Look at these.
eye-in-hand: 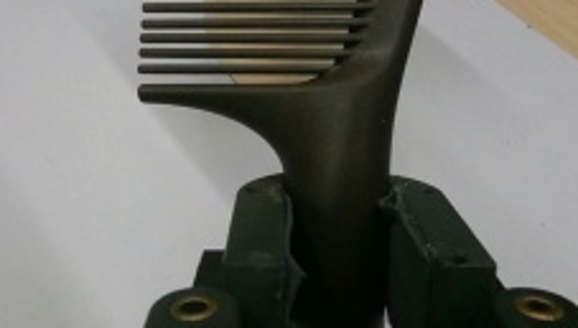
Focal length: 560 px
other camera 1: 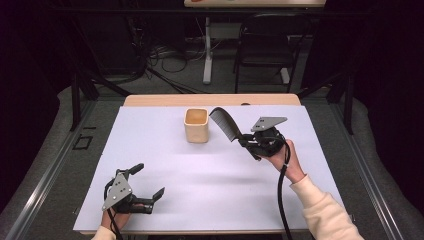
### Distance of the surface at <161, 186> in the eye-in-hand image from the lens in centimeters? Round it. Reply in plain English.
Around 27cm.

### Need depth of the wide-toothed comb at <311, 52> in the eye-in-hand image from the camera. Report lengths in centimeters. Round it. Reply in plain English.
Estimated at 8cm.

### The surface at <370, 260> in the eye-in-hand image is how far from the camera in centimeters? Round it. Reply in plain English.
Roughly 8cm.

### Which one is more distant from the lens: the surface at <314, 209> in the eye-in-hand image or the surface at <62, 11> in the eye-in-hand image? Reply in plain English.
The surface at <62, 11> in the eye-in-hand image lies farther out.

